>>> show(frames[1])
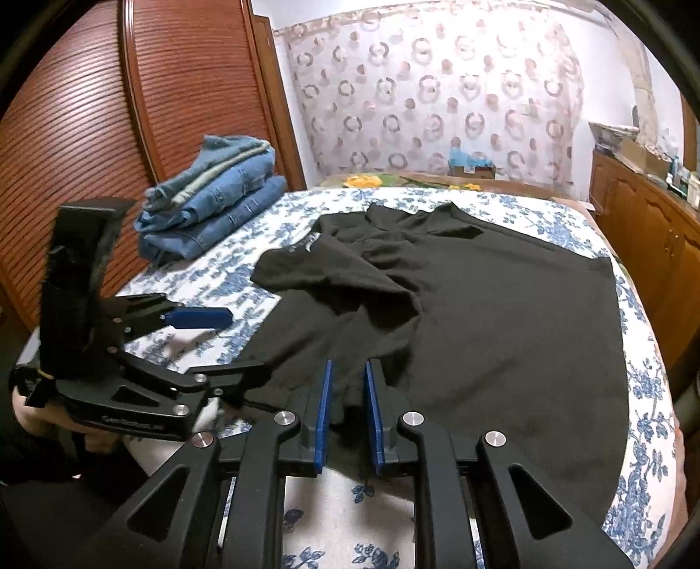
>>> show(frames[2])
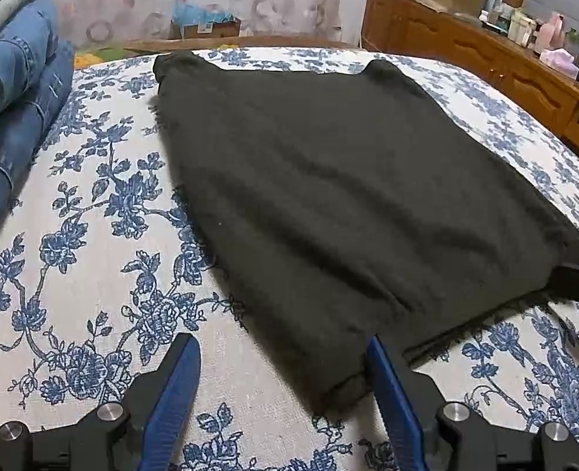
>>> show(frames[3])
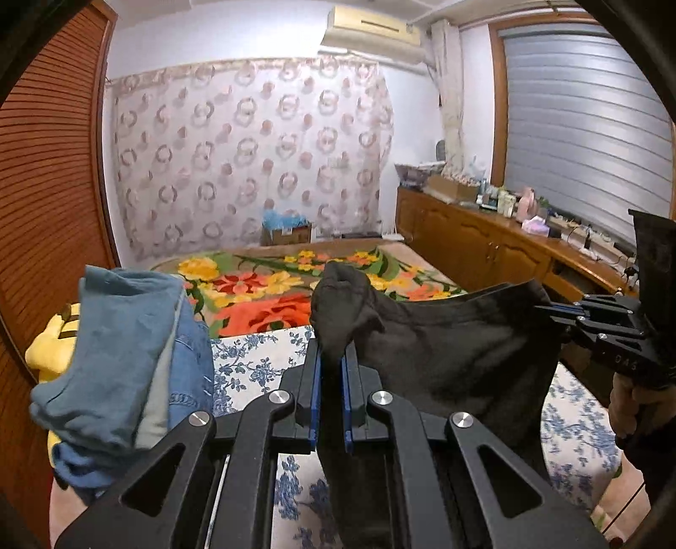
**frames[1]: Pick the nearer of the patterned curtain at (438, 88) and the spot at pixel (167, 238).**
the spot at pixel (167, 238)

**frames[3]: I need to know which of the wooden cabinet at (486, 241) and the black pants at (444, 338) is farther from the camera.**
the wooden cabinet

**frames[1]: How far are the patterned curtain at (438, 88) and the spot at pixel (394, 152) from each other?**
61.0 cm

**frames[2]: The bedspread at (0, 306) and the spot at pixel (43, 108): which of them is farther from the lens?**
the spot at pixel (43, 108)

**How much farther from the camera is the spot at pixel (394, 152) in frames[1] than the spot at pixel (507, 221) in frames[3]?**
51.3 cm

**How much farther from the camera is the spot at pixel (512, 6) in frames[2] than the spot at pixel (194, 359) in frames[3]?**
109.8 cm

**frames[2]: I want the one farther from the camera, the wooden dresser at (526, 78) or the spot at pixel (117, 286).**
the wooden dresser at (526, 78)

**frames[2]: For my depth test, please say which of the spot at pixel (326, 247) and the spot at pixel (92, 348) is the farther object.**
the spot at pixel (326, 247)

